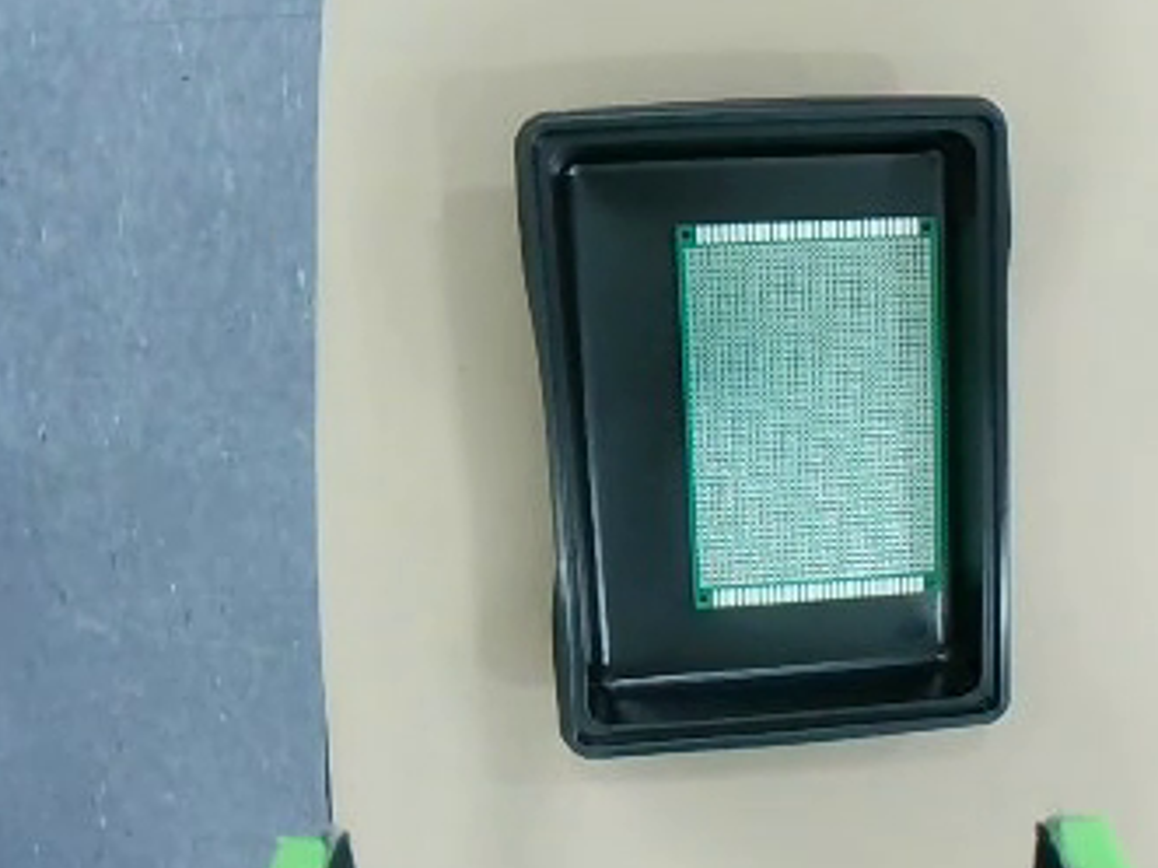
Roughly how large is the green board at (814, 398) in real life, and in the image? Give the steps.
Actual size ≈ 11.9 cm
Edge pixels: (807, 223), (823, 601)
Apparent size = √((823 - 807)² + (601 - 223)²) = 378 px
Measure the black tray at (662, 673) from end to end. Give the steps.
Actual size ≈ 18.9 cm
Edge pixels: (758, 104), (795, 740)
Apparent size = √((795 - 758)² + (740 - 104)²) = 637 px
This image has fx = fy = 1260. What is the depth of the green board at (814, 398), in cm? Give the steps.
Depth = focal length · actual size / apparent size = 1260 · 11.9 / 378 = 39.7 cm
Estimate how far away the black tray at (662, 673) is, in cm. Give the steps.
Depth = focal length · actual size / apparent size = 1260 · 18.9 / 637 = 37.4 cm
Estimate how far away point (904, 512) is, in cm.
39.6
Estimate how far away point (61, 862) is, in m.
1.330
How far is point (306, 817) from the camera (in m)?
1.340
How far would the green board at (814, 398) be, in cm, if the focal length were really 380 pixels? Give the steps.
Depth = focal length · actual size / apparent size = 380 · 11.9 / 378 = 12.0 cm
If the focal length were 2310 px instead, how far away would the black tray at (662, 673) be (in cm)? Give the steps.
Depth = focal length · actual size / apparent size = 2310 · 18.9 / 637 = 68.5 cm
